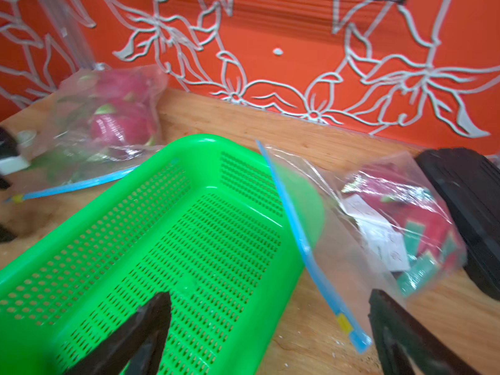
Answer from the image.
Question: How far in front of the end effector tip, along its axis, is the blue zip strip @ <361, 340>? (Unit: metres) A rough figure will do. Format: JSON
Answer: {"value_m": 0.04}

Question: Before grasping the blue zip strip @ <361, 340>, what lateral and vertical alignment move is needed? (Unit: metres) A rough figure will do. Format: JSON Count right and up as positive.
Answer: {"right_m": 0.08, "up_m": -0.10}

